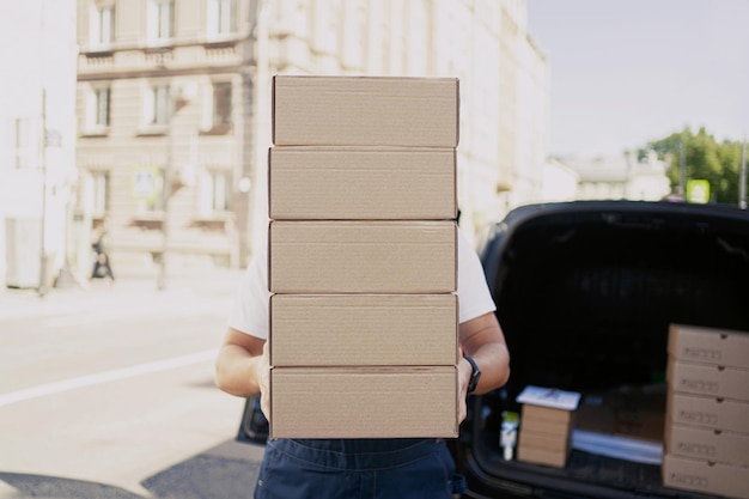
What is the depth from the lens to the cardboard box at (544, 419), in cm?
386.5
